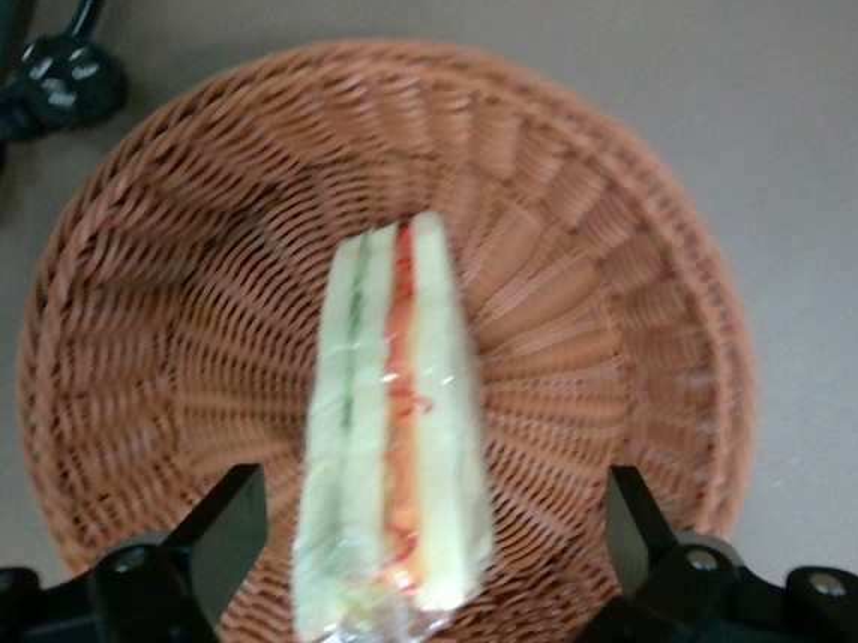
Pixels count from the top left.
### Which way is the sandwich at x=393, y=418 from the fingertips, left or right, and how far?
left: 17 millimetres

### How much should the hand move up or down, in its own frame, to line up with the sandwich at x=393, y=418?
up: 7 millimetres

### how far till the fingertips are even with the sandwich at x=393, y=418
27 millimetres

